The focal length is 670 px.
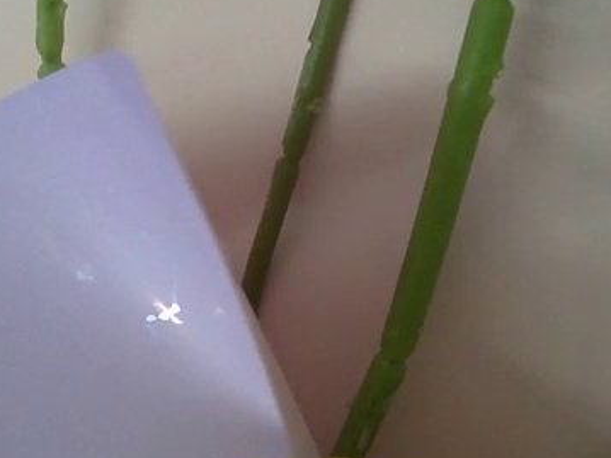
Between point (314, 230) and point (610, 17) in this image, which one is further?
point (314, 230)

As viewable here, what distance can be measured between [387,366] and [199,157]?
4.9cm

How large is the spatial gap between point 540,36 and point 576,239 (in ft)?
0.09

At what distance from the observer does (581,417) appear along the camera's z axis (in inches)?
3.64

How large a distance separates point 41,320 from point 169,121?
53 mm

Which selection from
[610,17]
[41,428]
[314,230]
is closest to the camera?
[610,17]

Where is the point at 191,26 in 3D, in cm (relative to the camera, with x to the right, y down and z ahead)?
(-2.0, -3.5, 11.8)

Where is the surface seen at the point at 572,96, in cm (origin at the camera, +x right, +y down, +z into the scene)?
(3.6, -1.8, 9.0)

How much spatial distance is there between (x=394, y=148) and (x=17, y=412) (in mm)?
96

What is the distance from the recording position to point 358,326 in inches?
4.20

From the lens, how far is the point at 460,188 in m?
0.10

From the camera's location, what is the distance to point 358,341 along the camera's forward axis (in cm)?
10.7

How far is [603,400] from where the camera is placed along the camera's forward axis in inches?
3.59

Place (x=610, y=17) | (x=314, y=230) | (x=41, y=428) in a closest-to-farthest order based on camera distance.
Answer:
(x=610, y=17) → (x=314, y=230) → (x=41, y=428)

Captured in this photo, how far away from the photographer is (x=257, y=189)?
11.4cm

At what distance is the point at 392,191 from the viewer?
0.10 m

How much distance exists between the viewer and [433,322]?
0.331ft

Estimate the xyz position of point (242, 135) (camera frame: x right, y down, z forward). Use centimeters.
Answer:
(-1.1, -1.6, 11.5)

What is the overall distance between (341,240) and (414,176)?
16mm

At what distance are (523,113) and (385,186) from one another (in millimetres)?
23

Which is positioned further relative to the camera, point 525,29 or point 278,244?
point 278,244

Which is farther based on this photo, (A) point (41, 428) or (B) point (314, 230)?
(A) point (41, 428)

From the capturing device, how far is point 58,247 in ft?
0.47
